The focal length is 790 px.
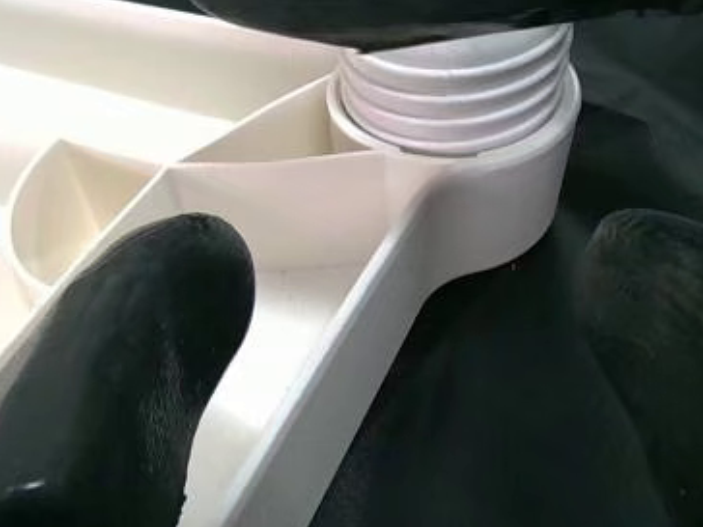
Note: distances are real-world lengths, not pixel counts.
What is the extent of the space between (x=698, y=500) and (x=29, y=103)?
21.1 cm

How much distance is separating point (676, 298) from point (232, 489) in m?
0.07

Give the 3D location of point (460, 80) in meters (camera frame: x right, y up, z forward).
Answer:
(0.022, 0.036, 0.153)

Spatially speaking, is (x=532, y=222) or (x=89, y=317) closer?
(x=89, y=317)

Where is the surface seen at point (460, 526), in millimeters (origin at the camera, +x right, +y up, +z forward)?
(20, -47, 146)

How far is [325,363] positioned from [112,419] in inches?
2.78

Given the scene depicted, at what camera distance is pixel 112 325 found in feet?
0.23

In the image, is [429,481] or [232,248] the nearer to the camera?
[232,248]

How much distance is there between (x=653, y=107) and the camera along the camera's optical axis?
0.21 m

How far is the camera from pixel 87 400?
0.06 metres

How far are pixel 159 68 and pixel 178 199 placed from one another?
0.06 meters

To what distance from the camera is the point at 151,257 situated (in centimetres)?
8.2

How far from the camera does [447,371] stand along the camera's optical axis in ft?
0.55

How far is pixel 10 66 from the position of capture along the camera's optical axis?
238 millimetres

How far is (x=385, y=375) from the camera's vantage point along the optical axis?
16.5 centimetres

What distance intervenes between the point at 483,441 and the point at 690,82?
0.12 meters

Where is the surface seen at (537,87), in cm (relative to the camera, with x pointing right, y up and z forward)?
(3.8, 3.6, 15.9)

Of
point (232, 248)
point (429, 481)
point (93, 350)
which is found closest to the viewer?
point (93, 350)

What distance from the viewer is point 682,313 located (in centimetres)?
7.6

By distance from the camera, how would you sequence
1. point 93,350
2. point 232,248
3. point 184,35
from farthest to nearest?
point 184,35 → point 232,248 → point 93,350

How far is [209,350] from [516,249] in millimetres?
110

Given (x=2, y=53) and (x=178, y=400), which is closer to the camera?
(x=178, y=400)

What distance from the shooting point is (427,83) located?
0.507 feet
